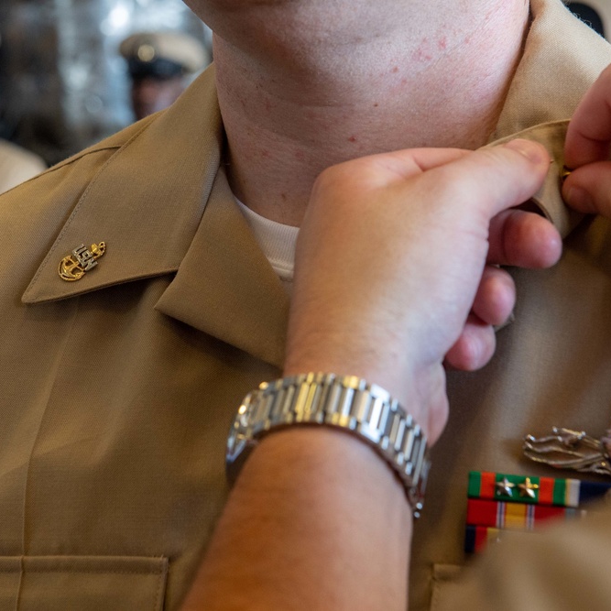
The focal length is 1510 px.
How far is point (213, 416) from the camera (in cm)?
61.5
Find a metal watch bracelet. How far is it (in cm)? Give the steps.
Position in the image: (337, 413)
Endpoints: (242, 402), (425, 442)
Size in the image = sqrt((425 - 242)^2 + (442 - 402)^2) = 187 px
Real size ≈ 6.2 cm
Depth = focal length * real size / size in the image = 1510 * 6.2 / 187 = 50.1 cm
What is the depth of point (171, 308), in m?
0.627
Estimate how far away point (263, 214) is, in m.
0.673
